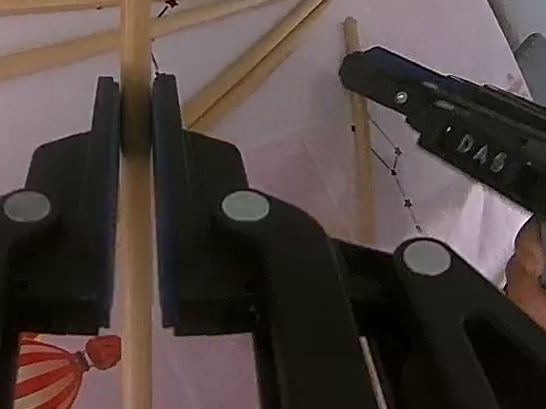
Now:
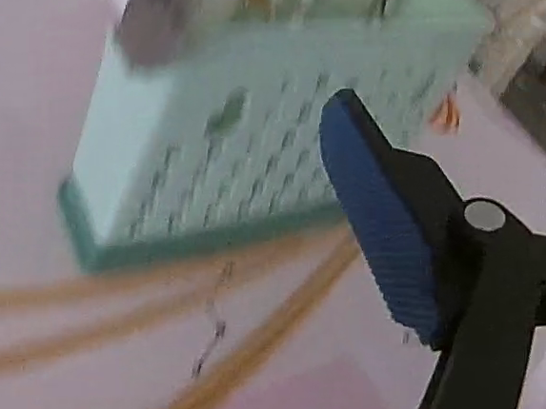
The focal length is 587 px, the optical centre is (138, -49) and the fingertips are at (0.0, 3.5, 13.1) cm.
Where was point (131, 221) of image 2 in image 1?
out of view
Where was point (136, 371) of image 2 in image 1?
[52, 121]
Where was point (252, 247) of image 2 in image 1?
out of view
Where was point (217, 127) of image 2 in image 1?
out of view
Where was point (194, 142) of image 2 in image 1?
out of view
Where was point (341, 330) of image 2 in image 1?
[296, 103]
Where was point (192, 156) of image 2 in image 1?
out of view
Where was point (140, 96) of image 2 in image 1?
out of view
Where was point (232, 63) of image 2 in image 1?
out of view
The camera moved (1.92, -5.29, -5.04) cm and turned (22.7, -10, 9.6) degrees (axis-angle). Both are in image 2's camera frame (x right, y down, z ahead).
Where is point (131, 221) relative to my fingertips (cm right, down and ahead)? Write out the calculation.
In image 1: out of view, so can't triangulate
Estimated depth ≈ 23.1 cm
Right of the camera ≈ -0.3 cm
Down from the camera ≈ 11.5 cm
From the fingertips = (right, down, depth) - fingertips = (-0.3, 11.5, 23.1) - (0.0, 3.5, 13.1) = (-0.3, 8.0, 10.0) cm
If I closed now, would that point be between the fingertips? no
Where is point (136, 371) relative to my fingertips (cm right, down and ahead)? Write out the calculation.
In image 1: (52, 121)
Lens distortion: noticeable, but triangulation still works here
With the camera's turn undone = (52, 121) rotated by (-22.7, 10, -9.6) degrees = (207, 427)
Parallax in x = 207 - 136 = 71 px
Pixels from centre = 207 - 138 = 69 px
Depth = (focal length * move right - pixels from centre * move ahead) / parallax = (587 * 1.92 - 69 * (-5.04)) / 71 = (1127.04 - (-347.76)) / 71 = 1474.8 / 71 = 20.8 cm
Right of the camera ≈ -0.1 cm
Down from the camera ≈ 18.4 cm
From the fingertips = (right, down, depth) - fingertips = (-0.1, 18.4, 20.8) - (0.0, 3.5, 13.1) = (-0.1, 14.9, 7.7) cm
If I closed now, would that point be between the fingertips? no
